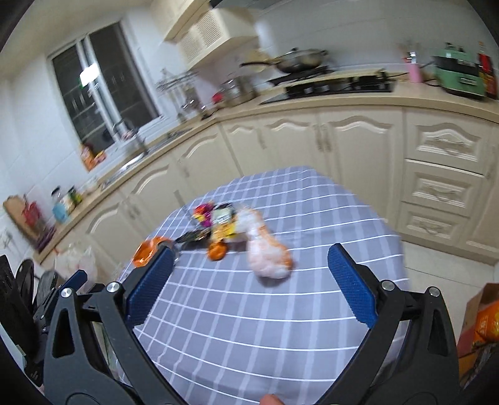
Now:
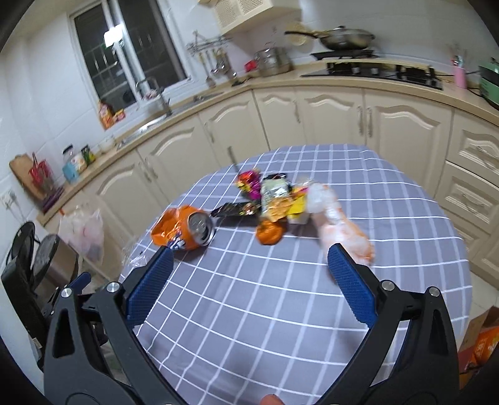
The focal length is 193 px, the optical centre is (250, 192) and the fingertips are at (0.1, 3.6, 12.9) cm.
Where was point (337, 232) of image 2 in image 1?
[256, 246]
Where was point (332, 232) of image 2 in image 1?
[253, 246]
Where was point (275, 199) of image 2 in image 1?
[219, 224]
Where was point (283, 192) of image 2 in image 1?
[227, 218]
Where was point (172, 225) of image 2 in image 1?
[148, 253]
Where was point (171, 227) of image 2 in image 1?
[147, 255]
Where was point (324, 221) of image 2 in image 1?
[247, 239]
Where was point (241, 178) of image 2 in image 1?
[197, 211]
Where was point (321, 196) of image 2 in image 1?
[245, 219]
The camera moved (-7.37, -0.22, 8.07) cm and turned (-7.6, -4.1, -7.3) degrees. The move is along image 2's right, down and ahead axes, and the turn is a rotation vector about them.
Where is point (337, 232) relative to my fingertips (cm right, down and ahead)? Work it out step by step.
Match in image 1: (256, 246)
Lens distortion: too large to triangulate
Depth by eye ≈ 18.7 cm
Right of the camera ≈ 9.2 cm
Down from the camera ≈ 4.3 cm
Offset = (right, down, depth) - fingertips = (9.2, 4.3, 18.7) - (0.1, 3.6, 12.9) = (9.1, 0.7, 5.8) cm
Between the fingers? no
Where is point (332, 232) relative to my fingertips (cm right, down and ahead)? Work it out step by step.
Match in image 1: (253, 246)
Lens distortion: too large to triangulate
Depth by eye ≈ 19.0 cm
Right of the camera ≈ 8.8 cm
Down from the camera ≈ 4.3 cm
Offset = (right, down, depth) - fingertips = (8.8, 4.3, 19.0) - (0.1, 3.6, 12.9) = (8.7, 0.7, 6.1) cm
Between the fingers? no
